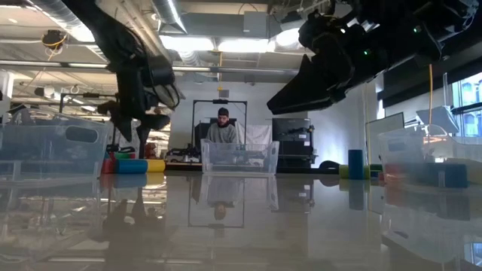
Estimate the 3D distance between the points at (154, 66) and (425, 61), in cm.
52.6
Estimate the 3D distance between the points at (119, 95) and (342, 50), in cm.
50.5
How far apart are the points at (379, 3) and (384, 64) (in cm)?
7.1
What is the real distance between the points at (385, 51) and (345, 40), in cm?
4.9
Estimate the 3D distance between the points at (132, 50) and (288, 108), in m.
0.385
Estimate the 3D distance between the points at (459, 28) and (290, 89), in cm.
22.0
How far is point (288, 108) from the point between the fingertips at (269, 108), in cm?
3.4
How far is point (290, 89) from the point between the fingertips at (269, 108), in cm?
5.0
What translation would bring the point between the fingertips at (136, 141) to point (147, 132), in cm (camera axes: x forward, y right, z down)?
-2.2, 3.9, -2.4
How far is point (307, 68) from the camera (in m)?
0.293
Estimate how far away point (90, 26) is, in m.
0.520
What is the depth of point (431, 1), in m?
0.291
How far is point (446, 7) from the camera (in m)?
0.290
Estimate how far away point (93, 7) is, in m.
0.510
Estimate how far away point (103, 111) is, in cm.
61.1
